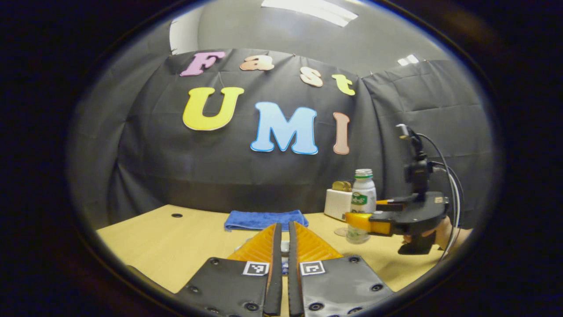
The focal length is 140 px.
Out of the blue cloth seen at (265,219) and the surface at (295,167), closest to the camera is the blue cloth seen at (265,219).
Ranking the surface at (321,63) and the surface at (290,87) by depth, the farther comes out as the surface at (321,63).
The depth of the surface at (267,169) is 72 centimeters.
Relative to the camera, the surface at (241,195) sits at a depth of 68 centimeters.
